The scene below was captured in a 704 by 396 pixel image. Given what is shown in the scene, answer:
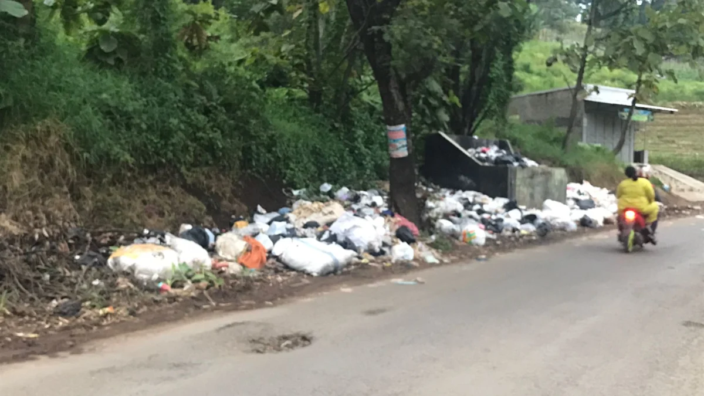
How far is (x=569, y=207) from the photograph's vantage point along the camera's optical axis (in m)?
15.2

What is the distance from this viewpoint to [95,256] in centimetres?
706

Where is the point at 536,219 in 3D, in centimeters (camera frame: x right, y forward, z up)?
(371, 1277, -42)

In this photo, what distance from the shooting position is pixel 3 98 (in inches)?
284

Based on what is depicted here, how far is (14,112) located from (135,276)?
2.53m

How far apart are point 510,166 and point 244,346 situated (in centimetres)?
1022

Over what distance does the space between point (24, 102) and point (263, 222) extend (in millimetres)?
3681

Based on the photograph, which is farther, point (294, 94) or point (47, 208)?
point (294, 94)

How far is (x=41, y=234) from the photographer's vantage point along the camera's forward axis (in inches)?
273

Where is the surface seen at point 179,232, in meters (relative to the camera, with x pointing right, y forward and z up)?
(-2.30, 8.50, -0.46)

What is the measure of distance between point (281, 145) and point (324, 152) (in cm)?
124

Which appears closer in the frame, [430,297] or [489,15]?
[430,297]

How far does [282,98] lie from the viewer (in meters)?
13.4

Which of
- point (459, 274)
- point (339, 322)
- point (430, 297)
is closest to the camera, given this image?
point (339, 322)

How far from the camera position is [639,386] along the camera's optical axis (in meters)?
4.26

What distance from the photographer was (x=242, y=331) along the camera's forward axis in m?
5.59

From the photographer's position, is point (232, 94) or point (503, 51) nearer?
point (232, 94)

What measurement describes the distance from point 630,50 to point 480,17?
252 cm

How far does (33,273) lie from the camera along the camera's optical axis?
636 cm

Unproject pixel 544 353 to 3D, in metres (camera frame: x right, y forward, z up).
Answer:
(1.50, 4.95, -1.21)

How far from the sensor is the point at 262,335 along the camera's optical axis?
5473 millimetres

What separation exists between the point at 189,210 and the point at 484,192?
7.81 metres

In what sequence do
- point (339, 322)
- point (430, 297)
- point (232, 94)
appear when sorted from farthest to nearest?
point (232, 94)
point (430, 297)
point (339, 322)
